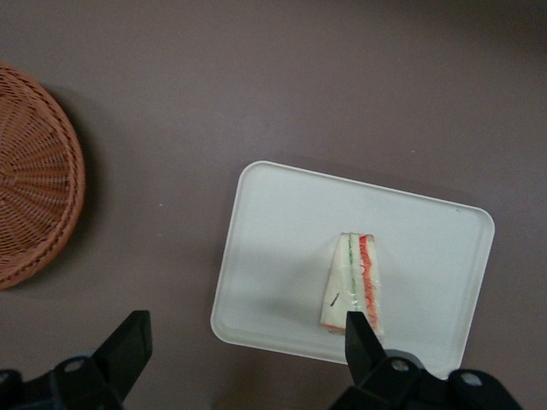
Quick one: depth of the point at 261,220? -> roughly 472 millimeters
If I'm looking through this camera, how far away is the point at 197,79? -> roughly 458 millimeters
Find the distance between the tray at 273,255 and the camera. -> roughly 477 millimeters
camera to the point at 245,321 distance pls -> roughly 480 millimeters
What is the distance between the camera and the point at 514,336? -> roughly 499 millimeters
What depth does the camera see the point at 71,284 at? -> roughly 468 millimeters
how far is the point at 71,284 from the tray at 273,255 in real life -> roughly 291 millimeters
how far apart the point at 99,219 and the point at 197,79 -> roughly 238 millimeters
